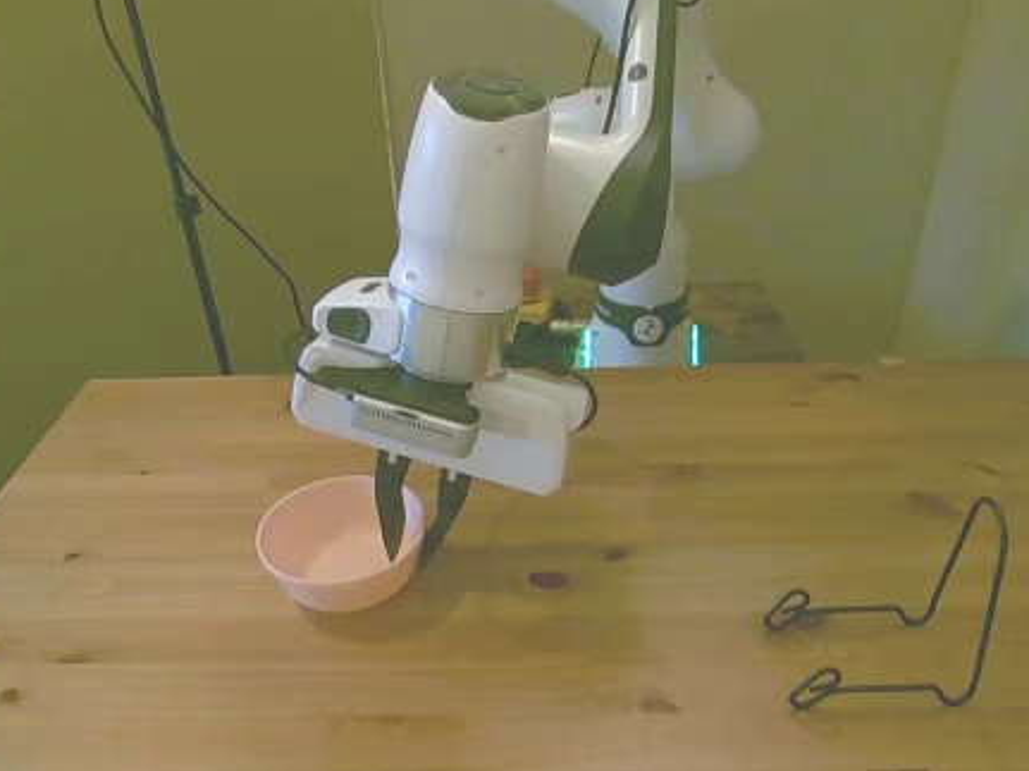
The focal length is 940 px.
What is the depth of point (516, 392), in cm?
61.7
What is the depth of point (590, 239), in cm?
62.6
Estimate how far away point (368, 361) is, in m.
0.622
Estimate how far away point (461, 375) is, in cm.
60.0
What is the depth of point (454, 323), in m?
0.581
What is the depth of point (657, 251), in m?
0.639
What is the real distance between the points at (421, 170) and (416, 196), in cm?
1.6
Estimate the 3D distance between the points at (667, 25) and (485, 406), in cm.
29.8
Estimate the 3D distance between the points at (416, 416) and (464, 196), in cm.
16.3
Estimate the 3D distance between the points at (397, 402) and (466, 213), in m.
0.150
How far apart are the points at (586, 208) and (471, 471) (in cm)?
19.2
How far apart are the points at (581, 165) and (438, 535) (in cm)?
27.7
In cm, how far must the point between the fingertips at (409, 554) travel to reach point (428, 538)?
3.4
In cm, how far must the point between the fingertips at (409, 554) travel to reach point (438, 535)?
4.1
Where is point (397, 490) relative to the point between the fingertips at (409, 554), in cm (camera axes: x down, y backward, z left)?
-5.1, 3.6, 0.5
